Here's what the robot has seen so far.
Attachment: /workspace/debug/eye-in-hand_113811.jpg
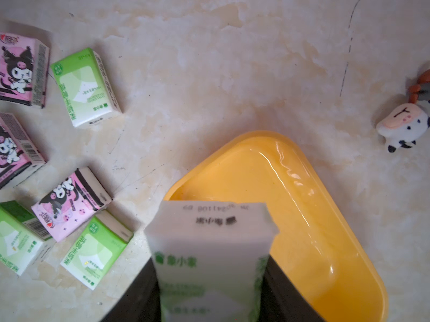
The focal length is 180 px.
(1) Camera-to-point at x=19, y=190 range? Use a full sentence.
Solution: The distance between the lens and the point at x=19, y=190 is 23.5 centimeters.
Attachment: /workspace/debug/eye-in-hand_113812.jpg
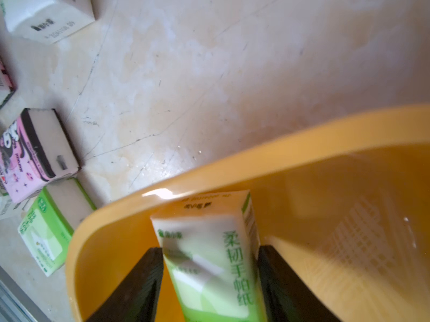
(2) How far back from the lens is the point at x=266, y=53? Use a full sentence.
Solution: The range from the camera to the point at x=266, y=53 is 9.3 centimeters.
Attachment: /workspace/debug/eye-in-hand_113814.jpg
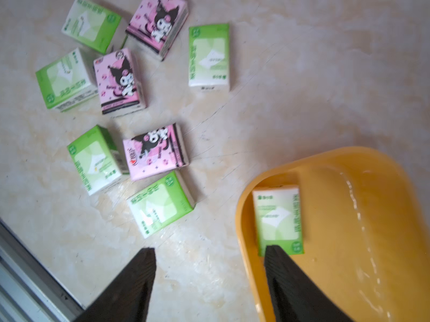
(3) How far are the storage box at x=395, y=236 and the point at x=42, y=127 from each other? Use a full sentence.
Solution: Going straight from the storage box at x=395, y=236 to the point at x=42, y=127 covers 47.7 centimeters.
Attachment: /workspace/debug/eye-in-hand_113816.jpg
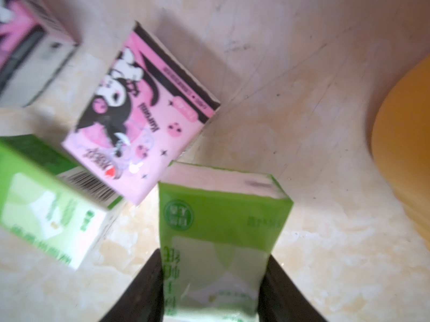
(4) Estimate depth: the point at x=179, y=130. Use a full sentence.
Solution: The point at x=179, y=130 sits 8.7 centimeters from the camera.
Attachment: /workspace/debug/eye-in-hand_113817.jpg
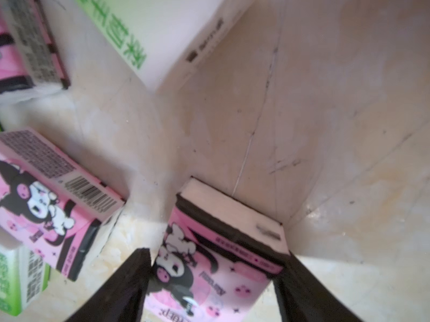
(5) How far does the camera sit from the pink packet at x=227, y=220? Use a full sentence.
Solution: The pink packet at x=227, y=220 sits 7.8 centimeters from the camera.
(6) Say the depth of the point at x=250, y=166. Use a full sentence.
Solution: The range from the camera to the point at x=250, y=166 is 9.2 centimeters.
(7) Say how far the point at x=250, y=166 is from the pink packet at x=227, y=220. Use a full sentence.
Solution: distance from the point at x=250, y=166 to the pink packet at x=227, y=220 is roughly 2.8 centimeters
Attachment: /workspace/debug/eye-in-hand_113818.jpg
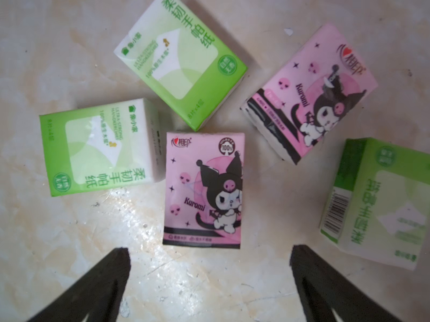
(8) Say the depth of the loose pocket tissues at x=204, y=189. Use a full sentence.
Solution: The z-distance from the camera to the loose pocket tissues at x=204, y=189 is 11.9 centimeters.
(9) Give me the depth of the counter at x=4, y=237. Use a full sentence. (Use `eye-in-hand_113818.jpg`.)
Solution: The counter at x=4, y=237 is at a depth of 14.3 centimeters.
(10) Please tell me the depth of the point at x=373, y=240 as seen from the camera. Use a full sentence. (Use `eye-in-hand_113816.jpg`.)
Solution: The camera is separated from the point at x=373, y=240 by 13.4 centimeters.
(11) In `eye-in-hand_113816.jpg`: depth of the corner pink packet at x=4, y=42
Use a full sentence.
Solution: The depth of the corner pink packet at x=4, y=42 is 7.6 centimeters.
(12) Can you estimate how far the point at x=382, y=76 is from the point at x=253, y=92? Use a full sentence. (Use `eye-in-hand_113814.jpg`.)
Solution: The distance separating the point at x=253, y=92 and the point at x=382, y=76 is roughly 16.4 centimeters.
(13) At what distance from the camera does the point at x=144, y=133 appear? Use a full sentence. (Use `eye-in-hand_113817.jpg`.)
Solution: Relative to the camera, the point at x=144, y=133 sits at a depth of 9.6 centimeters.
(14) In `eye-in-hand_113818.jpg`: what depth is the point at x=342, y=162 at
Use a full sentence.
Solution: The point at x=342, y=162 lies at roughly 14.2 centimeters from the camera.
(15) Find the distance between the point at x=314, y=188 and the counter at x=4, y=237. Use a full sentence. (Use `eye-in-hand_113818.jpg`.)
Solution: The estimated distance from the counter at x=4, y=237 to the point at x=314, y=188 is 25.7 centimeters.
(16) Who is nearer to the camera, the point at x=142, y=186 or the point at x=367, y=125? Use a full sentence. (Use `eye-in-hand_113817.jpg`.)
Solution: Comparing the point at x=142, y=186 and the point at x=367, y=125, the smaller distance from the camera belongs to the point at x=367, y=125.
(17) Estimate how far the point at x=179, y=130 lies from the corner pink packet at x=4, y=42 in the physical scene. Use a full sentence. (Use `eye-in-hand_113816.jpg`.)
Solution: A string stretched from the corner pink packet at x=4, y=42 to the point at x=179, y=130 would measure 8.6 centimeters.
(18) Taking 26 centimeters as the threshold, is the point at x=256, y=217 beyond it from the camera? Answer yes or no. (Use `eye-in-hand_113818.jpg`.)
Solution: no
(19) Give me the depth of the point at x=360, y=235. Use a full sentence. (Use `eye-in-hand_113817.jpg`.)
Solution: The depth of the point at x=360, y=235 is 9.3 centimeters.
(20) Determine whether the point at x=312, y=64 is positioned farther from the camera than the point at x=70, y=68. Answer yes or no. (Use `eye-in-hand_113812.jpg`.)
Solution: no
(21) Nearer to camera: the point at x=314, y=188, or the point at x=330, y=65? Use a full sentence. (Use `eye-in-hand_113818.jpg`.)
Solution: Between the point at x=314, y=188 and the point at x=330, y=65, the one more in the foreground is the point at x=330, y=65.
